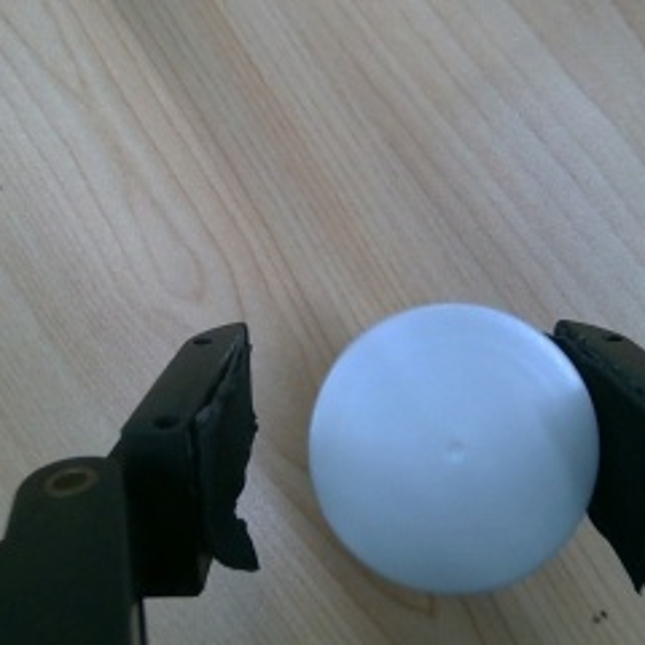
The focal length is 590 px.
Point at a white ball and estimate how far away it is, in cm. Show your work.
Pixel: (452, 436)
Opposite edges: (454, 305), (454, 592)
Size in the image = 592 - 305 = 287 px
True size: about 4.4 cm
Depth = focal length * true size / size in the image = 590 * 4.4 / 287 = 9.0 cm
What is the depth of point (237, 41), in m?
0.14
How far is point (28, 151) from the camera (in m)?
0.14
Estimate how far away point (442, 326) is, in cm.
9.3
